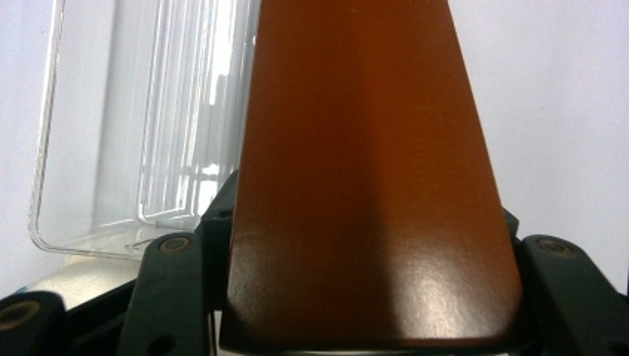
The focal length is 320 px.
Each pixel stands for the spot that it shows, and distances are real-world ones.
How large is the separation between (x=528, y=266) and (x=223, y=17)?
22.0 centimetres

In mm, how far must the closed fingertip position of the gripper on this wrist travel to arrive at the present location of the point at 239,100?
129

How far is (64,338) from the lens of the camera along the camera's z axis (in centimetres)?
5.9

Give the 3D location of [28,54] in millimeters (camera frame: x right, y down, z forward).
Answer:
(-199, -87, 223)

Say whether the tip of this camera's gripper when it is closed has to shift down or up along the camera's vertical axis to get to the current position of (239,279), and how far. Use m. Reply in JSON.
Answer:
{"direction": "down", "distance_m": 0.019}

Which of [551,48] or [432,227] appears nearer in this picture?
[432,227]

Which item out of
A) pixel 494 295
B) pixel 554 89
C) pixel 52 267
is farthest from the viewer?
pixel 52 267

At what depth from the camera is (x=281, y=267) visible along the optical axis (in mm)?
67

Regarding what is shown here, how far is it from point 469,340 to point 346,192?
0.038 metres

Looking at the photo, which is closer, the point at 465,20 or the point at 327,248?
the point at 327,248

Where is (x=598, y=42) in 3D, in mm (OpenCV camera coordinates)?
(176, -84, 198)

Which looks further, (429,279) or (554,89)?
(554,89)

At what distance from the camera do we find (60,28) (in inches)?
8.70

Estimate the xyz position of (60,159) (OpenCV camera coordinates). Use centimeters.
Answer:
(-17.6, -1.3, 22.1)

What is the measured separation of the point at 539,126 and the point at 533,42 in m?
0.053

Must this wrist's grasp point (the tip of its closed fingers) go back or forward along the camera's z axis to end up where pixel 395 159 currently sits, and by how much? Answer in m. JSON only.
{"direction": "back", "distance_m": 0.035}

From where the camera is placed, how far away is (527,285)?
6.7cm

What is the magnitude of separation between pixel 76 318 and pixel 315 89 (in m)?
0.073

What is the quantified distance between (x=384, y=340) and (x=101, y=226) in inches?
8.81

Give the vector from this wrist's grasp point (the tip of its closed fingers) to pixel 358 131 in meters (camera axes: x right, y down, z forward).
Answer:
(0.001, -0.014, -0.031)

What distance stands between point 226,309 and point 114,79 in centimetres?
21.5

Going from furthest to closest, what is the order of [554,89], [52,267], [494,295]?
[52,267] > [554,89] > [494,295]

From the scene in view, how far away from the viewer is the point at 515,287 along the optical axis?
0.216ft

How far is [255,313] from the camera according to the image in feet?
0.211

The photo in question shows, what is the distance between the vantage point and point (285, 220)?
7.1 cm

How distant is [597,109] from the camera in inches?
7.78

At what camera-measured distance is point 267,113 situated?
0.083 meters
